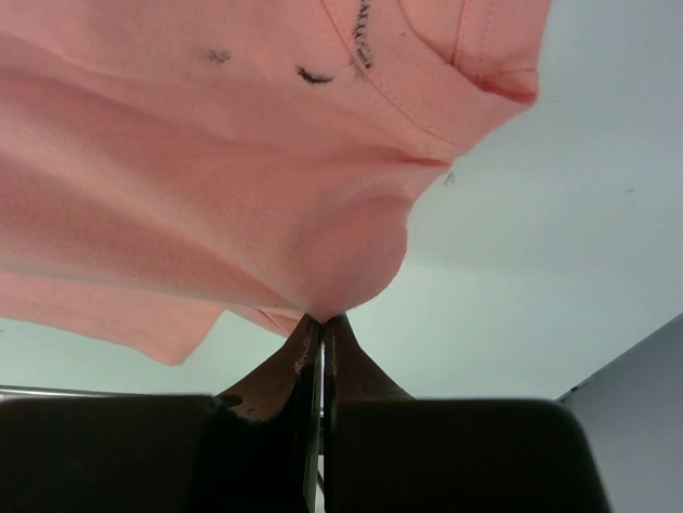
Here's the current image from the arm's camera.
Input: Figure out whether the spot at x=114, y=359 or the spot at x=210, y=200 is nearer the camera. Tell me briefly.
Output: Looks like the spot at x=210, y=200.
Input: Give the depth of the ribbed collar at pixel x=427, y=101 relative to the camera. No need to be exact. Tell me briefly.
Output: Its depth is about 6in.
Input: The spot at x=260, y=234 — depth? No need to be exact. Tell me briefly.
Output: 7in or so.
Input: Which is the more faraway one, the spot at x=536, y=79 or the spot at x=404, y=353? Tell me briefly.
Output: Probably the spot at x=404, y=353.
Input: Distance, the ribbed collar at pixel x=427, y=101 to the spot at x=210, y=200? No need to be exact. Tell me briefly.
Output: ~3in
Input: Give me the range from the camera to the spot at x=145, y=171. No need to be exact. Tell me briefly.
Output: Looks like 6in.
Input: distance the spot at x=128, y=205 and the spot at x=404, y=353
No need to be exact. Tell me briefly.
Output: Estimated: 8in.
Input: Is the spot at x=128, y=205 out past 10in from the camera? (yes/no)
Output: no
